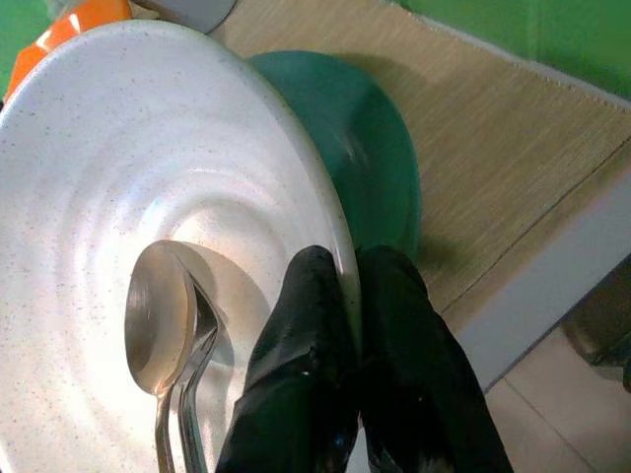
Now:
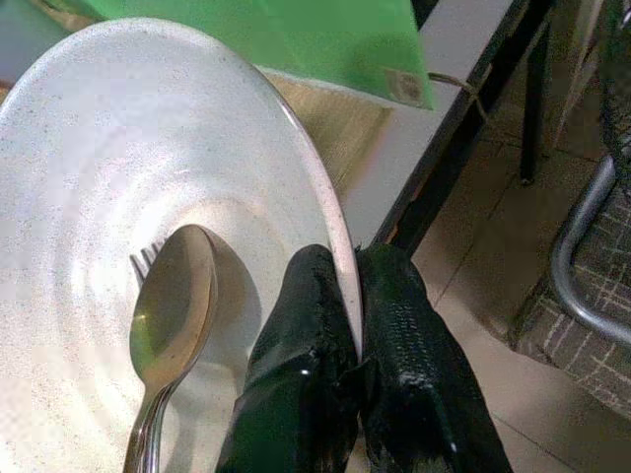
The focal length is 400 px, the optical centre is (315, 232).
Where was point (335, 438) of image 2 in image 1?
on the gripper
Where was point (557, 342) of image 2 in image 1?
out of view
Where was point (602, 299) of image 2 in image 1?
out of view
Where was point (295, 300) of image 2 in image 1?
on the gripper
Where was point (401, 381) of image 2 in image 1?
on the gripper
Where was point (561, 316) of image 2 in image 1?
out of view
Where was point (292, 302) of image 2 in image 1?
on the gripper
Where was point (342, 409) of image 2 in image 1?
on the gripper
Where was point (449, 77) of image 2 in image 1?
out of view
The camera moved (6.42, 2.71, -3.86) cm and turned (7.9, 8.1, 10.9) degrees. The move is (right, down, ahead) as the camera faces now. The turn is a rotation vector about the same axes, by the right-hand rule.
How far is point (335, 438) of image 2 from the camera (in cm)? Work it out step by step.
Match in image 1: it moves with the camera, so can't triangulate
Estimated depth ≈ 6.3 cm
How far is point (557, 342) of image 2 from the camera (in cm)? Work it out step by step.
Match in image 1: out of view, so can't triangulate
Estimated depth ≈ 42.9 cm
